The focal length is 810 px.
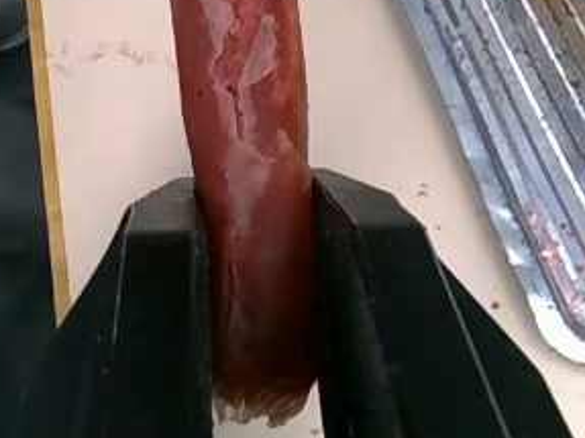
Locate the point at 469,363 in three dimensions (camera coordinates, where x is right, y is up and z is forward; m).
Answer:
(0.014, -0.011, 0.068)

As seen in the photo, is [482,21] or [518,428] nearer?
[518,428]

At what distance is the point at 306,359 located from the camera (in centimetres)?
9.0

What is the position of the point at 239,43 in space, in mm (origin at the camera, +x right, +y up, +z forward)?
(-6, 19, 86)

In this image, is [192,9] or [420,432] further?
[192,9]

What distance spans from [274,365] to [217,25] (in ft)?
0.12

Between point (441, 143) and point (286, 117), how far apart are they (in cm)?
16.5

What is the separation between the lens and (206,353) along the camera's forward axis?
73 mm

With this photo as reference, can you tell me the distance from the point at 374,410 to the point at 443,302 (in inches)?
0.44

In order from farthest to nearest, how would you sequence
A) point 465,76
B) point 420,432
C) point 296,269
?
point 465,76, point 296,269, point 420,432

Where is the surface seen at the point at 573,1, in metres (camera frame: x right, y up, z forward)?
(0.086, 0.067, 0.250)

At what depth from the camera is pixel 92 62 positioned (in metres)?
0.27

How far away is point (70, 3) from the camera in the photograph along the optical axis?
0.925ft

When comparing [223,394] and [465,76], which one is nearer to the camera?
[223,394]

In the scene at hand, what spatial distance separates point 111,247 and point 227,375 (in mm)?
20

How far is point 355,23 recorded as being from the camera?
263mm

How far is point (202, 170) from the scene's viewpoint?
3.42 inches

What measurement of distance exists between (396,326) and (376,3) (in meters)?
0.21

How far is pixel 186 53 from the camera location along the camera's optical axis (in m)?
0.09

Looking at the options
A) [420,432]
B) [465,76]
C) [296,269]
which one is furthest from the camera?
[465,76]

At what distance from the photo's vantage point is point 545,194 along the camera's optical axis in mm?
231

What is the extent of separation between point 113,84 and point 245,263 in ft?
0.65

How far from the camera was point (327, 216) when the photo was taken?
0.09 m
